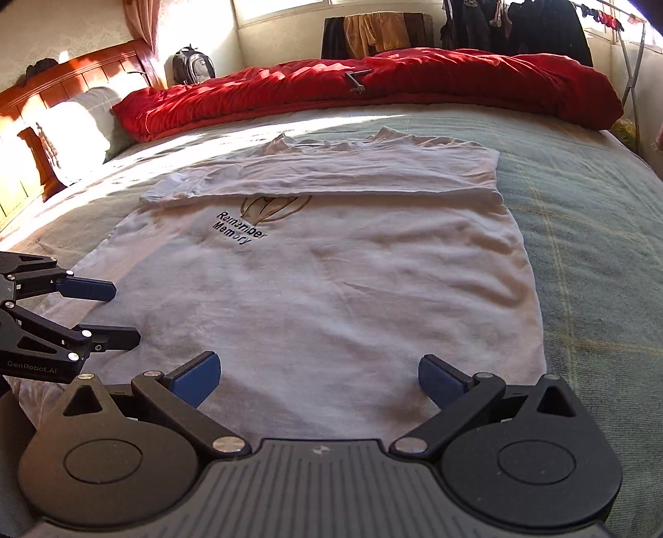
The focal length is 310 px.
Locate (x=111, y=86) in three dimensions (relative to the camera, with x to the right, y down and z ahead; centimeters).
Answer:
(-93.4, -88.7, 91.8)

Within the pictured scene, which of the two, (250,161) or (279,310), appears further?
(250,161)

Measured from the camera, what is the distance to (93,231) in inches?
15.14

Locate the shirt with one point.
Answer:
(352, 269)

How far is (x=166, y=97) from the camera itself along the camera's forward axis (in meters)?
1.068

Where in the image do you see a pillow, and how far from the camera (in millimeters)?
[79,124], 805 millimeters

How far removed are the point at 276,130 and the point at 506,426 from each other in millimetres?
665

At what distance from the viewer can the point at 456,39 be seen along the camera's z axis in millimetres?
1027

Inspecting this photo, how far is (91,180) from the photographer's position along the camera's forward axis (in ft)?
2.416

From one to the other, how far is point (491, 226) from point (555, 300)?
8.2cm

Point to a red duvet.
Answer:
[373,83]

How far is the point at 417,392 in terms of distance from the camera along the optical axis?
0.478 feet

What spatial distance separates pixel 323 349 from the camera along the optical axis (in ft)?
0.568

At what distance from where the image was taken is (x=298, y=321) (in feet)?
0.627

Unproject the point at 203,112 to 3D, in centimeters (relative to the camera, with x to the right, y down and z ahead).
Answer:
(-38.6, -56.8, 84.6)

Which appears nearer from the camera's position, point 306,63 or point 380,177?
point 380,177

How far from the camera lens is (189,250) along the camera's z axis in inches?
10.82

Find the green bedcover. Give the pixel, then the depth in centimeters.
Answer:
[580,207], 24.1 centimeters

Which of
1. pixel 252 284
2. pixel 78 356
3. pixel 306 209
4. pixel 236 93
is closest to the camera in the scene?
pixel 78 356

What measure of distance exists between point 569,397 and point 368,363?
111 millimetres

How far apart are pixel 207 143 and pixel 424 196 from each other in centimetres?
58.6
